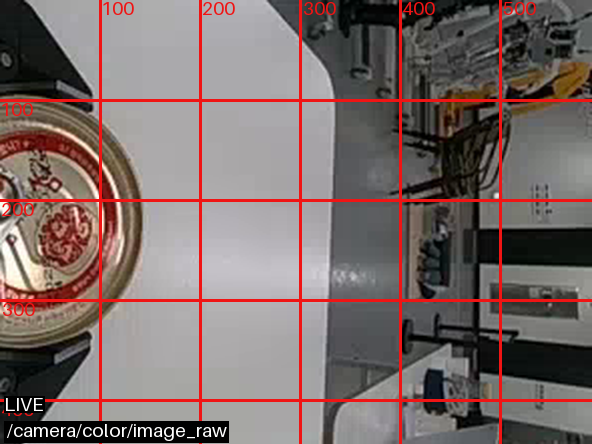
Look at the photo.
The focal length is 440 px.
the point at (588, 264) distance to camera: 7.2 m
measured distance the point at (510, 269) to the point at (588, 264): 1.2 m
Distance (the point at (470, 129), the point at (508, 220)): 4.8 m
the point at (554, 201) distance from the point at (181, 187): 8.5 m
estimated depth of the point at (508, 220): 7.8 m
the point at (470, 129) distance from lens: 3.6 m
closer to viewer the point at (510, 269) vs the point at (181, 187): The point at (181, 187)
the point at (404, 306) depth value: 4.2 m
